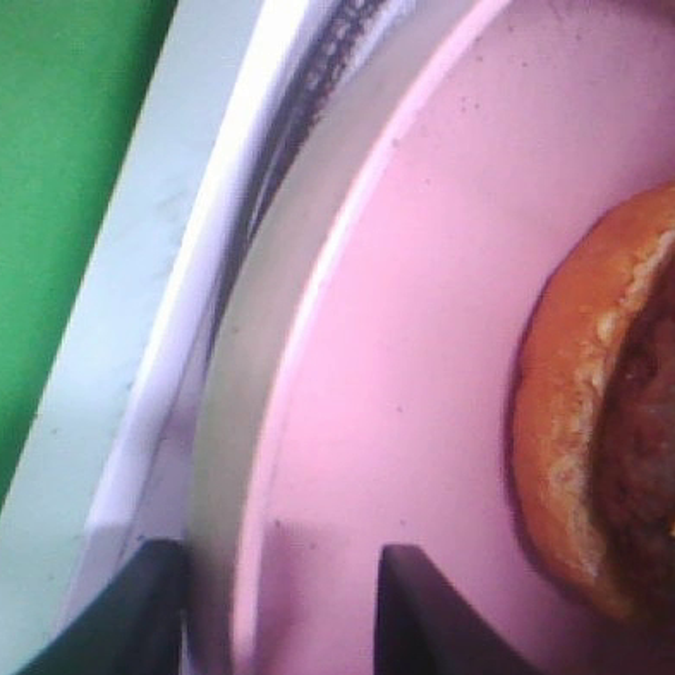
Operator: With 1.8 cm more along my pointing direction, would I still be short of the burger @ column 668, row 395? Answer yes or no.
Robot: yes
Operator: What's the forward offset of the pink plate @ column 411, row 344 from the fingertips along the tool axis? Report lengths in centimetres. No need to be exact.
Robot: roughly 5 cm
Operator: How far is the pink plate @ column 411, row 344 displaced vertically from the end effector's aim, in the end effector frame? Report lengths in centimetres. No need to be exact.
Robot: up: 2 cm
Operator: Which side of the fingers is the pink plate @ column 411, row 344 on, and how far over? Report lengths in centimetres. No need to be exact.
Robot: right: 2 cm
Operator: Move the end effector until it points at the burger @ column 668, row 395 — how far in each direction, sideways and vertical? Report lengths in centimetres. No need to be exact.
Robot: right: 7 cm and up: 1 cm
